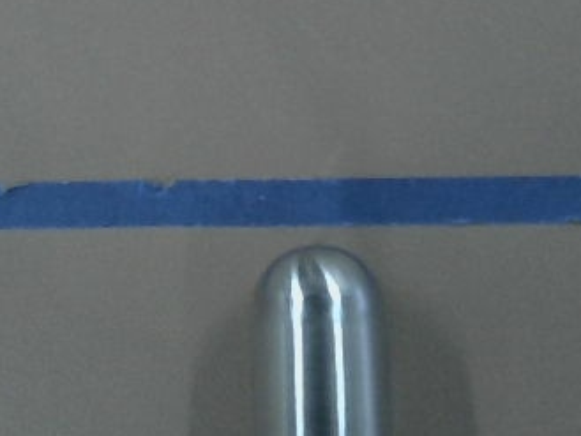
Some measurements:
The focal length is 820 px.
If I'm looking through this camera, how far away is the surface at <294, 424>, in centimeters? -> That's 15.3cm.
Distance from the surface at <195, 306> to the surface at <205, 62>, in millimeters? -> It comes to 51mm.
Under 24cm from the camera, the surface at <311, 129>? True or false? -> true
